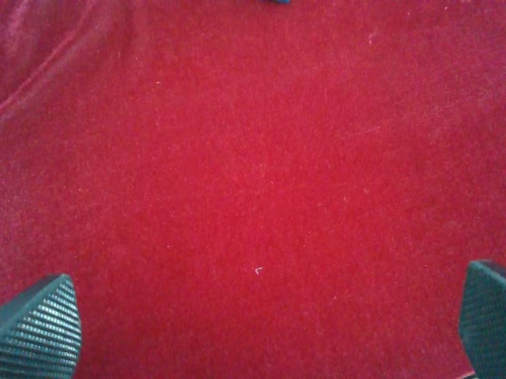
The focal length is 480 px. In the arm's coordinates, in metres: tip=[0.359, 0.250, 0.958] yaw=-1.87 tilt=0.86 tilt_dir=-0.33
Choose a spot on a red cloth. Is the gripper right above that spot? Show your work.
Red cloth: at (192, 145)
Where the gripper would land: (255, 375)
Offset right in the image ≈ -0.043 m
Offset up in the image ≈ 0.164 m
Image right, in the arm's axes = (cos(yaw), sin(yaw)) = (cos(-1.87), sin(-1.87)) = (-0.295, -0.956)
Image up, in the arm's axes = (-sin(yaw), cos(yaw)) = (0.956, -0.295)
Move = offset right × image right + offset up × image up = -0.043 × (-0.295, -0.956) + 0.164 × (0.956, -0.295) = (0.169, -0.007) m
Goal = tip + move = (0.359, 0.250) + (0.169, -0.007) = (0.528, 0.243) m
Length of the move = √(0.169² + (-0.007)²) = 0.169 m
Lined up (within 0.02 m)? 0.169 ≥ 0.02, so no
